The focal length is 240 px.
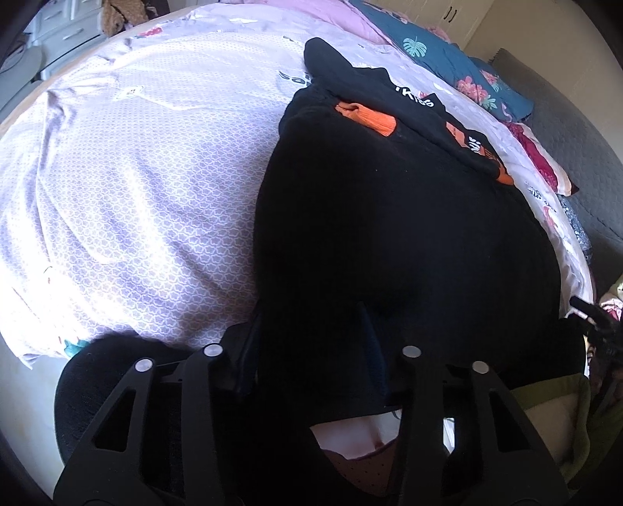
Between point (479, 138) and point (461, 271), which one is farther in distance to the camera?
point (479, 138)

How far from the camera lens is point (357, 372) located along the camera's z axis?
0.11 meters

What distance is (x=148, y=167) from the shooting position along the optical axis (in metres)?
0.11

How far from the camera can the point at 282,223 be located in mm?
115

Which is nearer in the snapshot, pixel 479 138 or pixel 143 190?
pixel 143 190

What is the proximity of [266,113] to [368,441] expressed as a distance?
27.06 inches

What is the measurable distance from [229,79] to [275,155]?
0.15m

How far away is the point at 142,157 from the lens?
11.5 centimetres

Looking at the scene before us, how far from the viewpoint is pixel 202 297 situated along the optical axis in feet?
0.33

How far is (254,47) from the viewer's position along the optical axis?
24.9 cm

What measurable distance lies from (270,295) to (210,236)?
42 millimetres

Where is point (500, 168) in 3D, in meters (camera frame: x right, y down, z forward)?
(0.288, -0.121, 0.266)

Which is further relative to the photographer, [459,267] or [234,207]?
[459,267]

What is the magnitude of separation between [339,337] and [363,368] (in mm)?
22

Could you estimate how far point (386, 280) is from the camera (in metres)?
0.13

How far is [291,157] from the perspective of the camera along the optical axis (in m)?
0.13

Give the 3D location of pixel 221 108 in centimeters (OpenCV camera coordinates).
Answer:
(-7.1, -11.0, 15.7)
